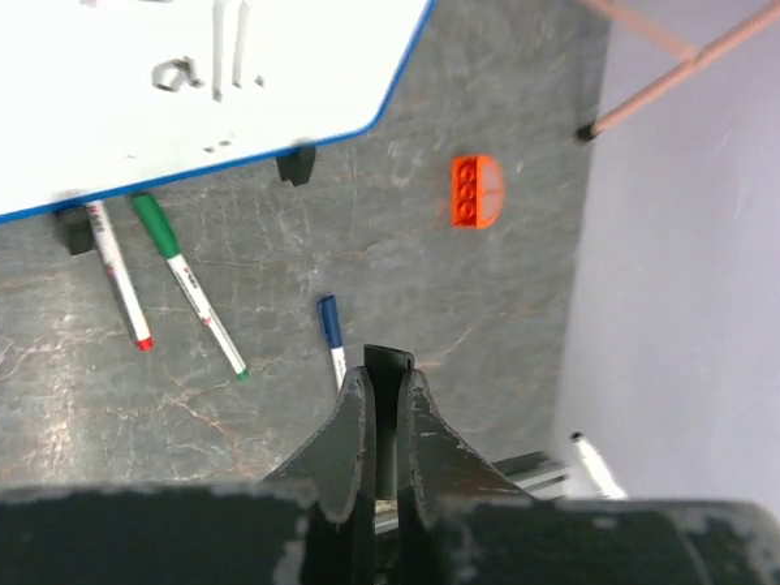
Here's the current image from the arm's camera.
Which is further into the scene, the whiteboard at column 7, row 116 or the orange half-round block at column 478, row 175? orange half-round block
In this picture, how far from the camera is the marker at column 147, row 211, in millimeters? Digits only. 339
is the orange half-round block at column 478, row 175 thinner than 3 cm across no
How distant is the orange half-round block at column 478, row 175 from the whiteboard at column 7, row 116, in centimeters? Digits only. 36.0
